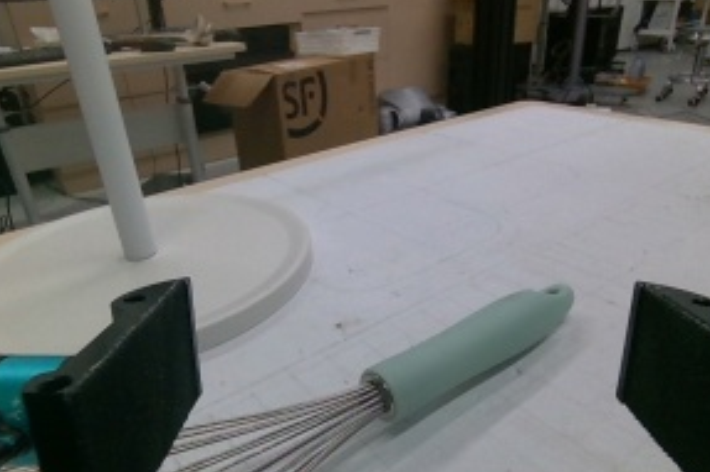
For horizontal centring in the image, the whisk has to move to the right.
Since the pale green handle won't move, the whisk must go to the right in the image to meet it.
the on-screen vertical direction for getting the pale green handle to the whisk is down
